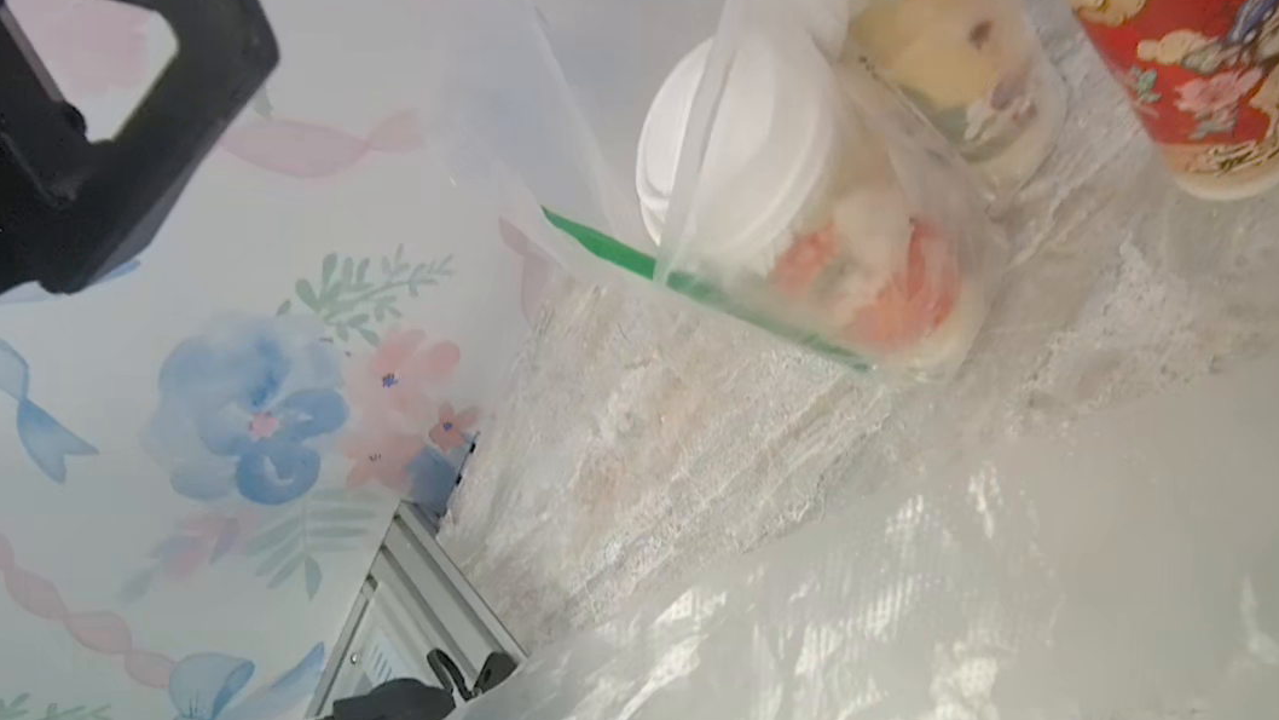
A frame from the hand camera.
Input: Width of the white-lidded cup located at 851,257 please.
a. 59 millimeters
b. 84 millimeters
Output: b
Input: Whats the length of the white-lidded cup located at 851,257
a. 471 millimeters
b. 182 millimeters
c. 293 millimeters
Output: b
Input: Looking at this photo, what's the depth of the white-lidded cup located at 851,257?
a. 329 millimeters
b. 192 millimeters
Output: a
